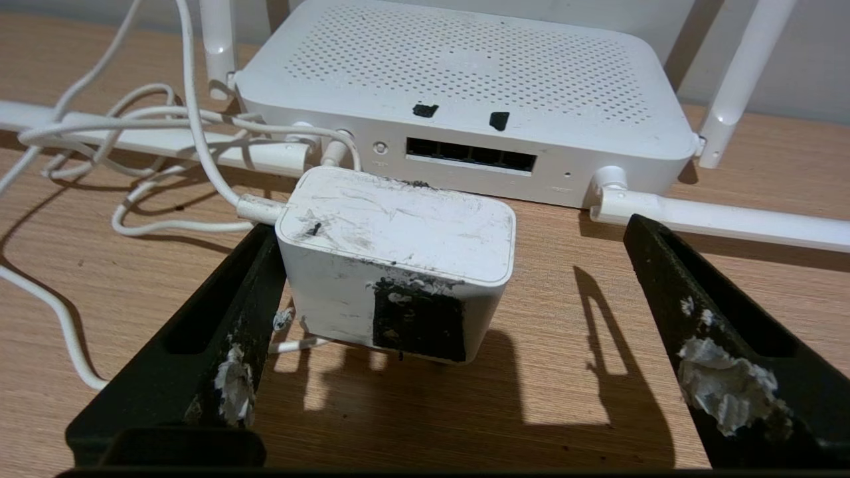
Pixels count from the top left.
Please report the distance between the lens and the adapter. 3.5 inches
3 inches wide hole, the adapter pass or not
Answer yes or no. Yes
